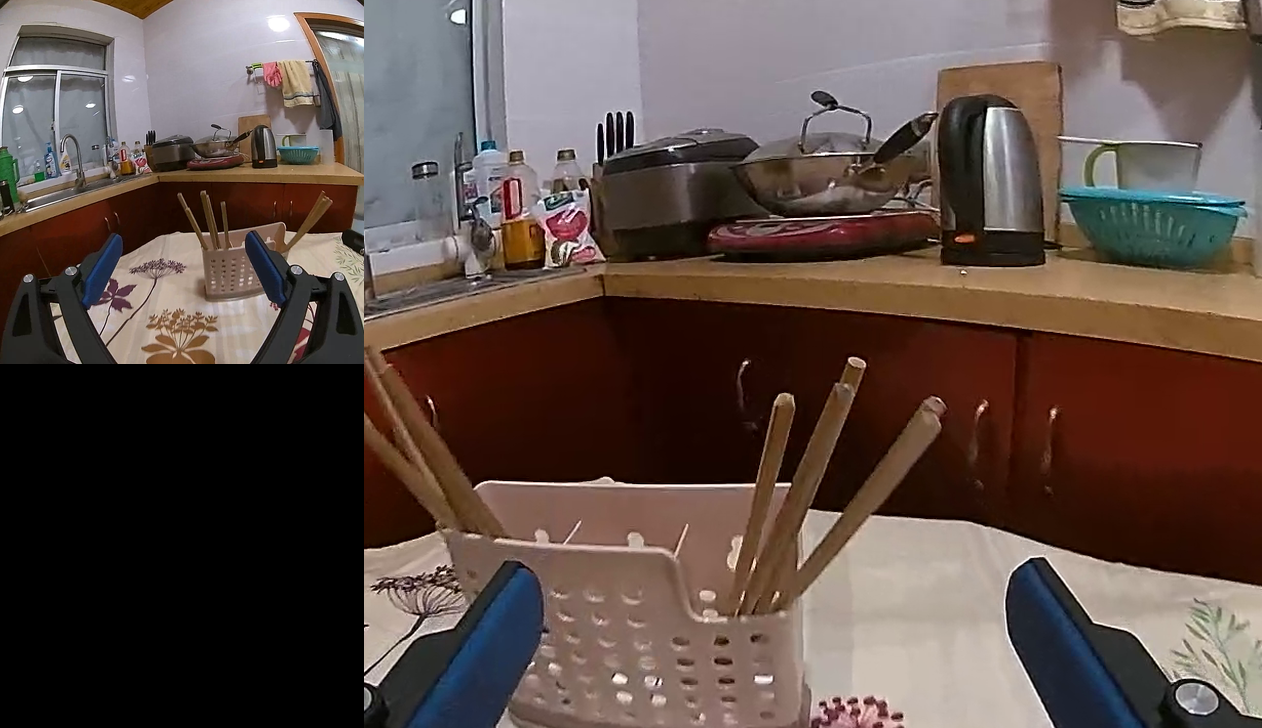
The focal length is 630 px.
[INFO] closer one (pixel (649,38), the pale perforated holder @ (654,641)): pale perforated holder @ (654,641)
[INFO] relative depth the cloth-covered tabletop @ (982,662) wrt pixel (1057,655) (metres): 0.280
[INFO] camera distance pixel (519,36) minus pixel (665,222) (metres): 0.249
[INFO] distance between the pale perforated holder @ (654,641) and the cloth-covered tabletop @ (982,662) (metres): 0.221
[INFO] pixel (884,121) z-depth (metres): 1.290
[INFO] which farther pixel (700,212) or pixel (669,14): pixel (669,14)
